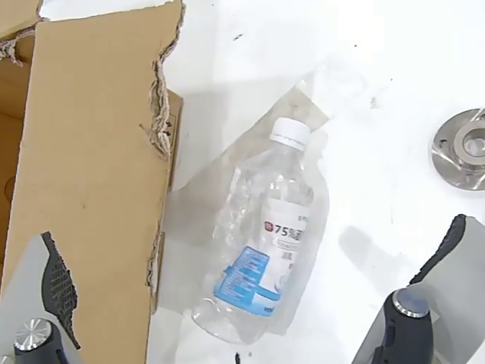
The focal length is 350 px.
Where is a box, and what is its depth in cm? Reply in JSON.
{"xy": [34, 126], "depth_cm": 23.9}
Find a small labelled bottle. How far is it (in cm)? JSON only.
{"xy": [257, 237], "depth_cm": 27.4}
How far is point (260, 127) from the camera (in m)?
0.332
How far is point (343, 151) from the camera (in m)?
0.289
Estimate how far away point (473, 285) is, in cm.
8.7
